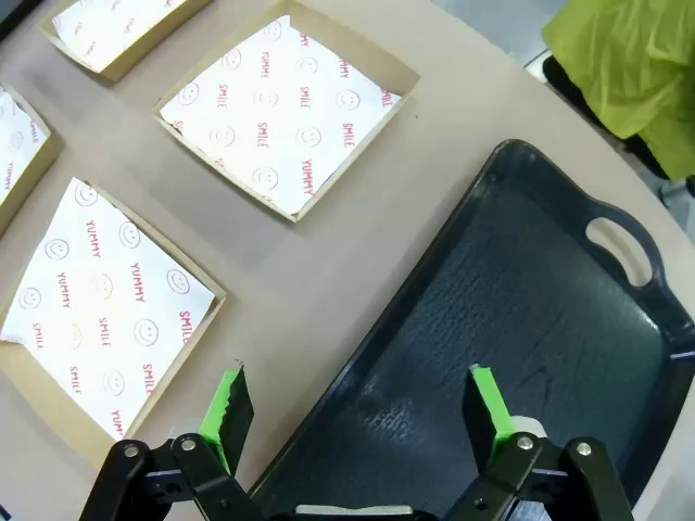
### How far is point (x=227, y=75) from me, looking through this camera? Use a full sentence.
The camera is separated from point (x=227, y=75) by 10.3 inches.

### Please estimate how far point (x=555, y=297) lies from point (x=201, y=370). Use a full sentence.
As the crow flies, point (x=555, y=297) to point (x=201, y=370) is 10.1 inches.

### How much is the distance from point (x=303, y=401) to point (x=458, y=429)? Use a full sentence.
The distance of point (x=303, y=401) from point (x=458, y=429) is about 4.2 inches.

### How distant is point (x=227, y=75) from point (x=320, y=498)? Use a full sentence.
The Euclidean distance from point (x=320, y=498) to point (x=227, y=75) measures 12.0 inches.

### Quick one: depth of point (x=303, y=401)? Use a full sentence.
From where the picture was taken, point (x=303, y=401) is about 9.5 inches away.

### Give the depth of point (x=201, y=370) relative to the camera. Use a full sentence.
The camera sees point (x=201, y=370) at a depth of 9.2 inches.

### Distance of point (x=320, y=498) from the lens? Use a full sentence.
Seen from the camera, point (x=320, y=498) lies at a depth of 8.8 inches.

